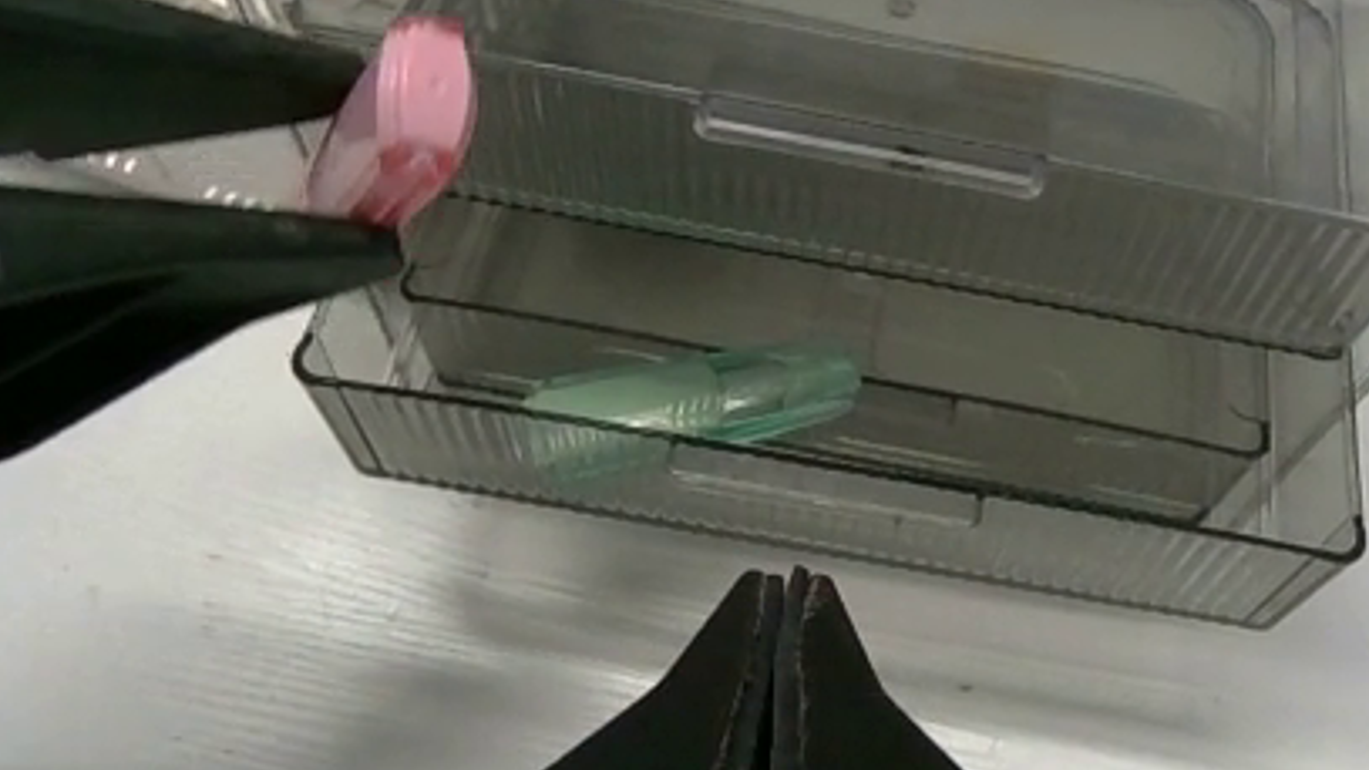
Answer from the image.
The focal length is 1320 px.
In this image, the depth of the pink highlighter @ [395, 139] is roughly 0.192 metres.
